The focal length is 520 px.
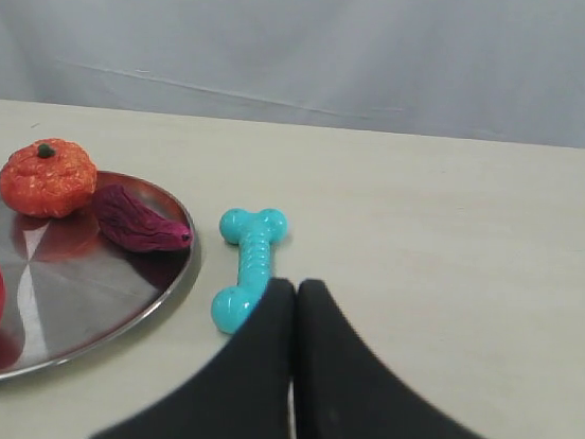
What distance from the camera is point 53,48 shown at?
103.3 centimetres

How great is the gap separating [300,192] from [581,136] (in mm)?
728

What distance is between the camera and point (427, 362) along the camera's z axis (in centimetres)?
36.3

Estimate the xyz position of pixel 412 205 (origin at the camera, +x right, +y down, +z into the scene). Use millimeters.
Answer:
(122, -15, 533)

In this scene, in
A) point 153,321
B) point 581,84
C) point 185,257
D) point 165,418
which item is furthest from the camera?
point 581,84

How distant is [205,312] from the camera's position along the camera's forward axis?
15.30 inches

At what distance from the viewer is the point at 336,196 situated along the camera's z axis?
0.539 m

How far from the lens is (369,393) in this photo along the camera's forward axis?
0.073m

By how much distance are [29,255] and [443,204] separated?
388mm

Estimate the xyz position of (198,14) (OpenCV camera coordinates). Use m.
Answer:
(-0.180, -0.394, 0.983)

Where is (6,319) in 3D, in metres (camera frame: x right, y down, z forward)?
(-0.198, 0.069, 0.368)

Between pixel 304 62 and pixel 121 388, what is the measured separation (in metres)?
0.815

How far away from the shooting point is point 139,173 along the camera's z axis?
1.826ft

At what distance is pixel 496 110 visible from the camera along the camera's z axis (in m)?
1.021

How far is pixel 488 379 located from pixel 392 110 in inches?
30.54

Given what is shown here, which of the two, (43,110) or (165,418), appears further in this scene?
(43,110)

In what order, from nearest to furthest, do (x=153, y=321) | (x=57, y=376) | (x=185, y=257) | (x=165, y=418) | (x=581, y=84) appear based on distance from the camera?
(x=165, y=418), (x=57, y=376), (x=153, y=321), (x=185, y=257), (x=581, y=84)

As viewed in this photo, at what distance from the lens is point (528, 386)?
13.87 inches

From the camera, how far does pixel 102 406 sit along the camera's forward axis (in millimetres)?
319

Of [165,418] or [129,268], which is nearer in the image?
[165,418]

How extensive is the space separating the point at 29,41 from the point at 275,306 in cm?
112.9

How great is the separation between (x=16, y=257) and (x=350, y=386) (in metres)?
0.420

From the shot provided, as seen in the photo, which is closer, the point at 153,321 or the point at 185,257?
the point at 153,321
